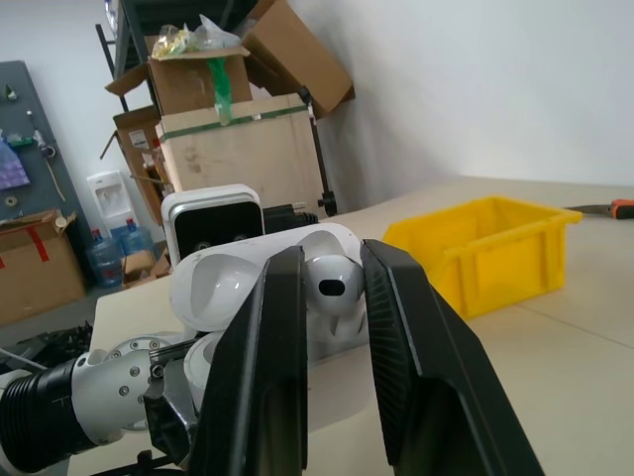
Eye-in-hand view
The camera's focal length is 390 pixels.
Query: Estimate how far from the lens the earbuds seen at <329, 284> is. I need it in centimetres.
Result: 9.1
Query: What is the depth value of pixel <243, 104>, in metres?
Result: 0.991
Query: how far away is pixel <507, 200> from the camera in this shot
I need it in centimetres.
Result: 45.2
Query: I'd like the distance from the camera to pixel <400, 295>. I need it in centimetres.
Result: 6.9
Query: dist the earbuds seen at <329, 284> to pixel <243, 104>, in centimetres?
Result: 98.0
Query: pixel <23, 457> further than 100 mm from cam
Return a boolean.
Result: true
